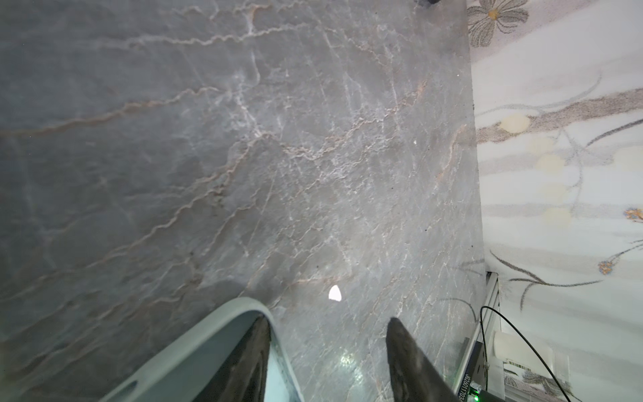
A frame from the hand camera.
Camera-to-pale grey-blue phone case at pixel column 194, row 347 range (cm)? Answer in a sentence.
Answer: It's about 8.2 cm away.
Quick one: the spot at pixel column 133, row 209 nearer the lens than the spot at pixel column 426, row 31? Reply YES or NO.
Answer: YES
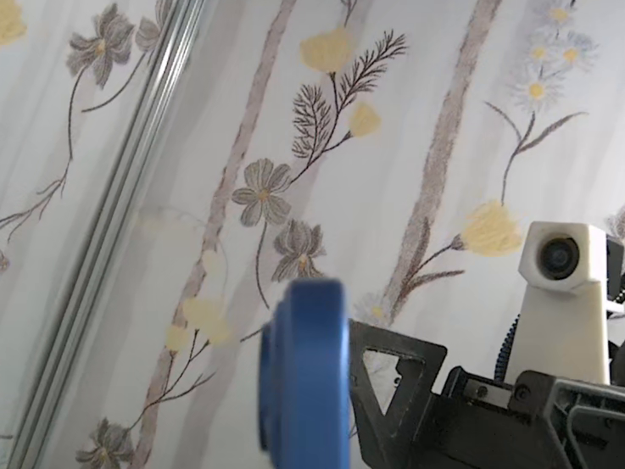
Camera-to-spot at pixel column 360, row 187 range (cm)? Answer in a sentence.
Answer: It's about 81.6 cm away.
